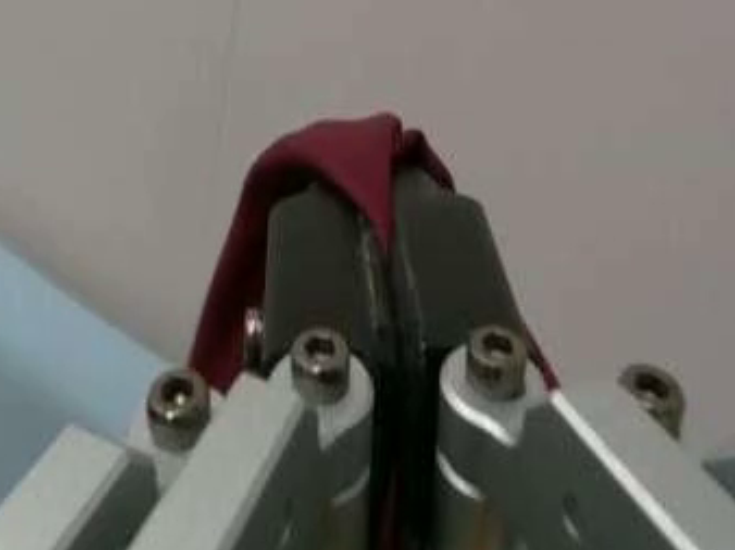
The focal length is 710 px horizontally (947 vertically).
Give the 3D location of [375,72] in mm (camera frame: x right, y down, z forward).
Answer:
(5, -117, 541)

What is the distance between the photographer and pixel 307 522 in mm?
86

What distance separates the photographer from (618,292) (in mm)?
524

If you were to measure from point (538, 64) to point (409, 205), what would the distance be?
404mm

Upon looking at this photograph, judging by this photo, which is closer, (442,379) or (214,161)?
(442,379)

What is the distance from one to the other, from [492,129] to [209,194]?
268 mm

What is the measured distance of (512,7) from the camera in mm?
491

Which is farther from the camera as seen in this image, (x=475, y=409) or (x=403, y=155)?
(x=403, y=155)

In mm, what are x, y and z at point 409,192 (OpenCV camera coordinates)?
(7, -11, 122)

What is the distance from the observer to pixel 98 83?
65.1cm

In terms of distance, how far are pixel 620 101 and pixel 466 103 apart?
10.4 cm

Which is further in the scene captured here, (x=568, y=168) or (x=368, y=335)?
(x=568, y=168)

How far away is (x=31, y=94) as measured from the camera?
2.278 ft

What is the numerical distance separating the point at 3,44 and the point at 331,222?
694 mm

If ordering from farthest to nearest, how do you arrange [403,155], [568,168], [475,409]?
1. [568,168]
2. [403,155]
3. [475,409]

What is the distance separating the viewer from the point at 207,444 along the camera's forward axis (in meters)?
0.077

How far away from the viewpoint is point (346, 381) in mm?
93

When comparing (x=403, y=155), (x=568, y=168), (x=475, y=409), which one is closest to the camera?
(x=475, y=409)

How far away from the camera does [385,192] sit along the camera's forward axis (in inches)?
4.67

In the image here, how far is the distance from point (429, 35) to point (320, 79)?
0.094 meters

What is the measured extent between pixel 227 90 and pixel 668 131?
340mm

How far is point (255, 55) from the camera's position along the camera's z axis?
0.574m

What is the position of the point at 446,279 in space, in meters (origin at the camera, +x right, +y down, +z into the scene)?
(0.011, 0.000, 0.107)
